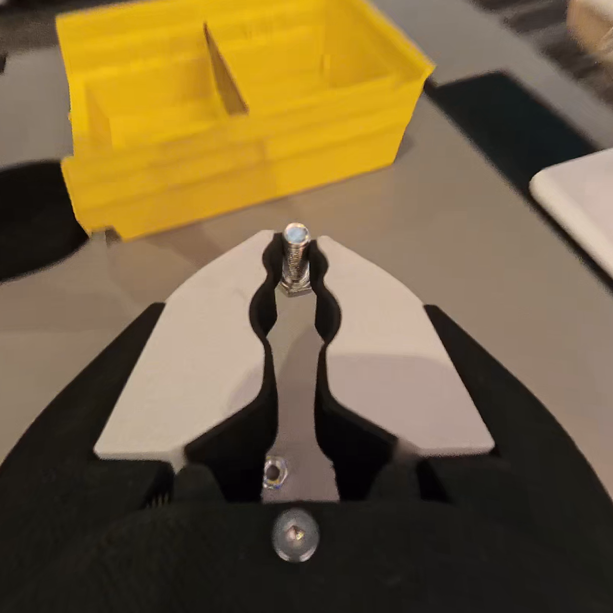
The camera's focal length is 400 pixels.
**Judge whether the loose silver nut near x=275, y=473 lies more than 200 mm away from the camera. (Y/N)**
Y

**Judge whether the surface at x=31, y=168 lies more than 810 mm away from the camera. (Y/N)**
N

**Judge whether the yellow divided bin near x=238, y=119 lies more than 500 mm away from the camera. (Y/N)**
N

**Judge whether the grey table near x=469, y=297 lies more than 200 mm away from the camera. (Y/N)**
Y

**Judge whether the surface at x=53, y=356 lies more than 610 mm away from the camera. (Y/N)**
N

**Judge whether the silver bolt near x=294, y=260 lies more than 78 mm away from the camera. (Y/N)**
Y

